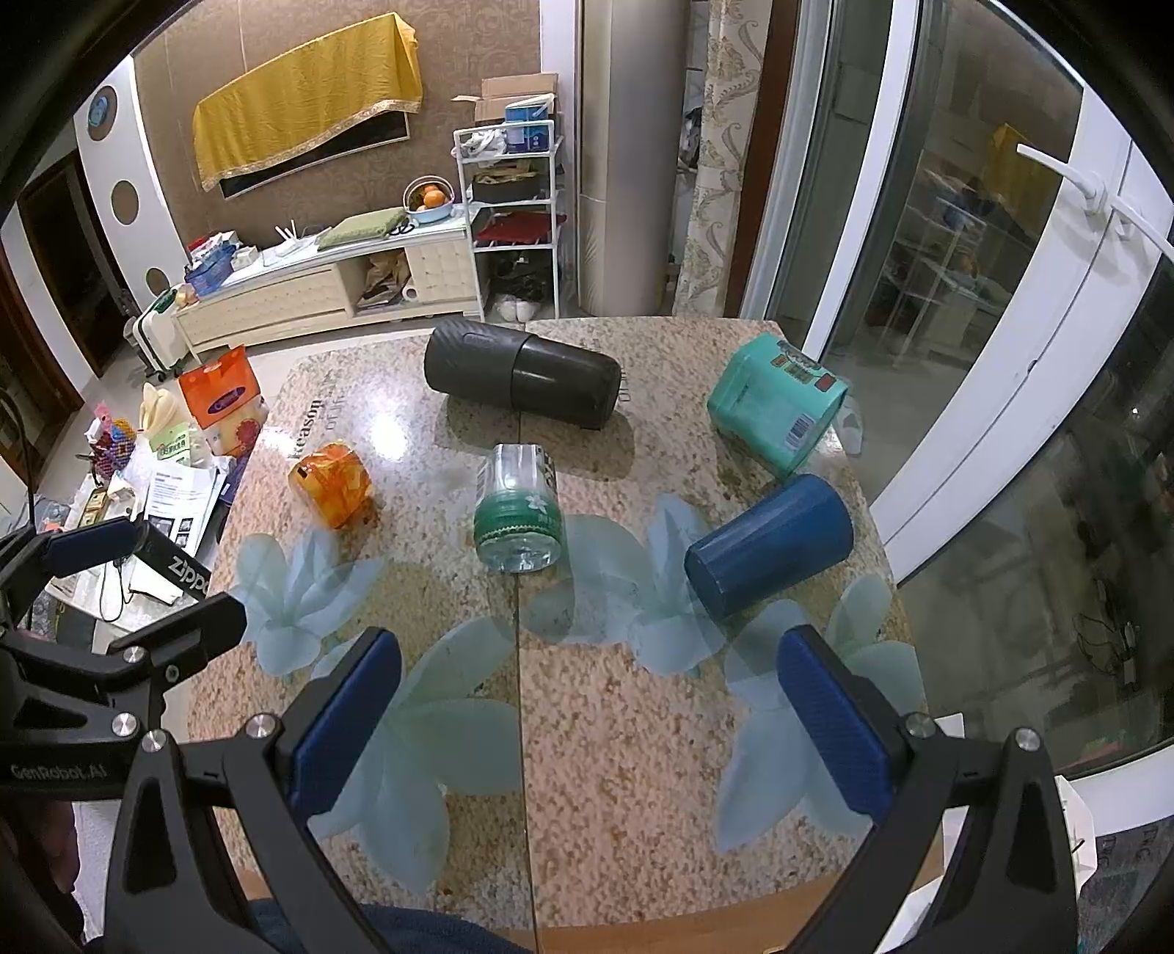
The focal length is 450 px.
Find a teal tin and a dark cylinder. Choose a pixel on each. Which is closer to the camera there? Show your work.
Teal tin: at (776, 398), depth ≈ 32.9 cm
Dark cylinder: at (495, 365), depth ≈ 37.6 cm
Depths: 32.9 < 37.6
Answer: teal tin
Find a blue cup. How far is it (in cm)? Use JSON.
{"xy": [797, 531], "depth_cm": 28.7}
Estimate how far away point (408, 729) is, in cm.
27.3
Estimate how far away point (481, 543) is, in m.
0.299
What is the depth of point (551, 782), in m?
0.257
